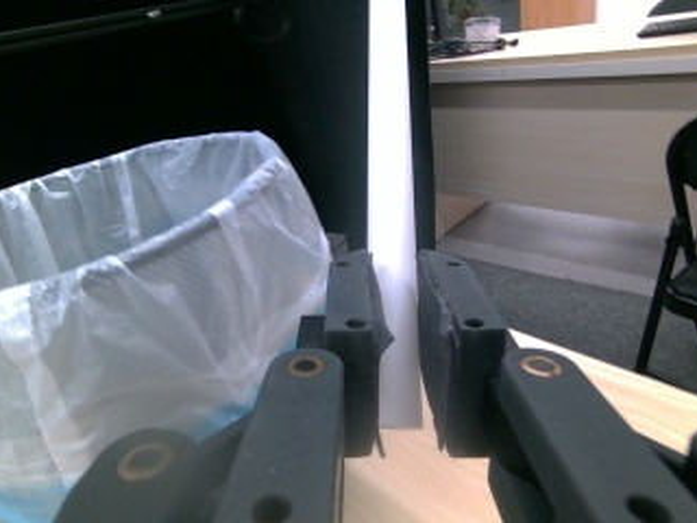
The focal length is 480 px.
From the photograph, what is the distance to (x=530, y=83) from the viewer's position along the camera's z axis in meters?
1.529

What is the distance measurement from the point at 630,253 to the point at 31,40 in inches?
78.15

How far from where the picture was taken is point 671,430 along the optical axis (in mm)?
370

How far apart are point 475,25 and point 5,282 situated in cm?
179.1

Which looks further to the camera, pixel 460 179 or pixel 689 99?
pixel 460 179

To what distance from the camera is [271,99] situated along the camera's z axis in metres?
1.607

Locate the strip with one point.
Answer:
(393, 219)

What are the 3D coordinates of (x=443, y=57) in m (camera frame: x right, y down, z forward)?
(0.348, -0.748, 1.731)

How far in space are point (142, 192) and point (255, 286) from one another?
0.678 feet

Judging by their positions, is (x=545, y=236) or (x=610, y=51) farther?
(x=545, y=236)

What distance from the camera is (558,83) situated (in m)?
1.468

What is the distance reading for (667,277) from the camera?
929 mm

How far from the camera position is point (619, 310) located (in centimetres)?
152.4

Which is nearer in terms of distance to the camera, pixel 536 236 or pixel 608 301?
pixel 608 301

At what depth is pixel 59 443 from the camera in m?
0.177

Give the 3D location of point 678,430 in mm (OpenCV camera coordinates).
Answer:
(260, 133, 369)

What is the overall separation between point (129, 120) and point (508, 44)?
135.3 cm

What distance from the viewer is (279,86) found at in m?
1.622
